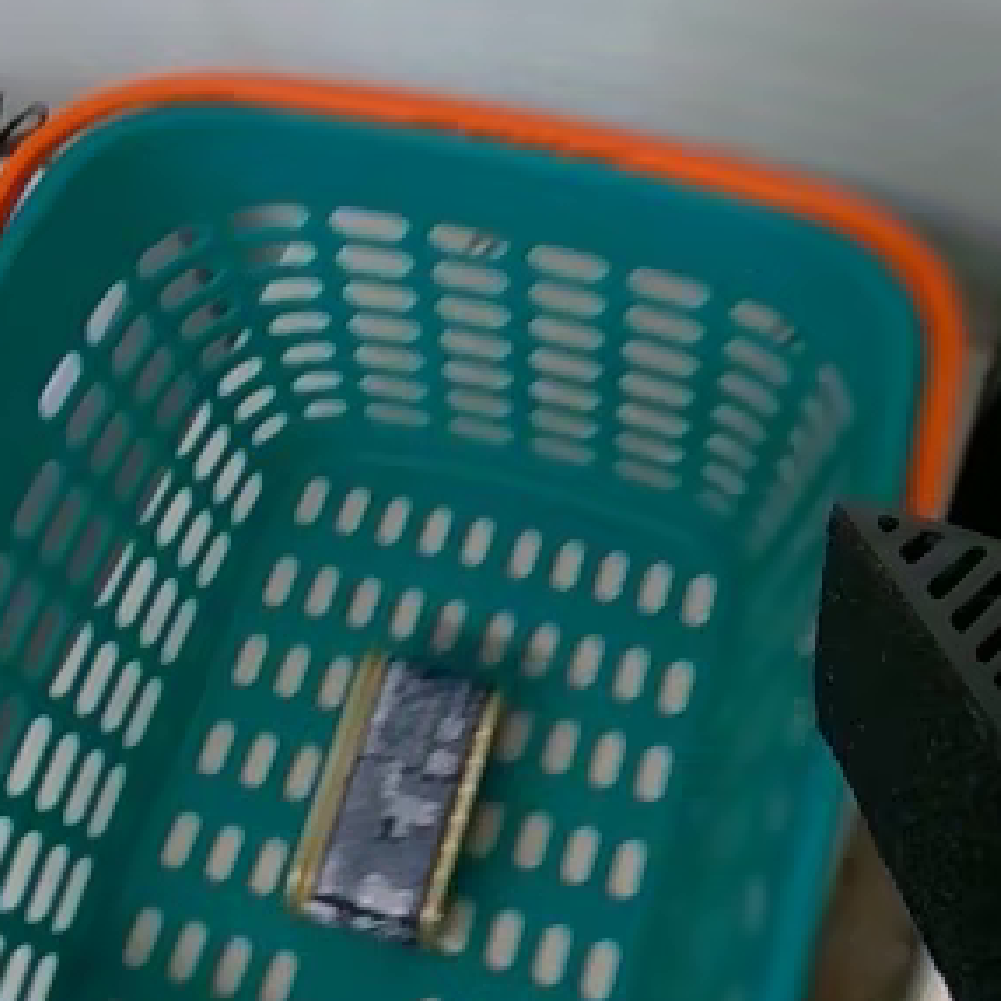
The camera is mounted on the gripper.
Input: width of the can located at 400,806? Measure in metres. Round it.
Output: Roughly 0.05 metres
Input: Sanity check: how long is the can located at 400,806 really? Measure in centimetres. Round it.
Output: Roughly 9 centimetres
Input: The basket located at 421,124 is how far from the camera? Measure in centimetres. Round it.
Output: Roughly 43 centimetres
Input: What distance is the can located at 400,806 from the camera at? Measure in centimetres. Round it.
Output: Roughly 47 centimetres
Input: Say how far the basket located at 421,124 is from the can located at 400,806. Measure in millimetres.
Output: Roughly 225 millimetres
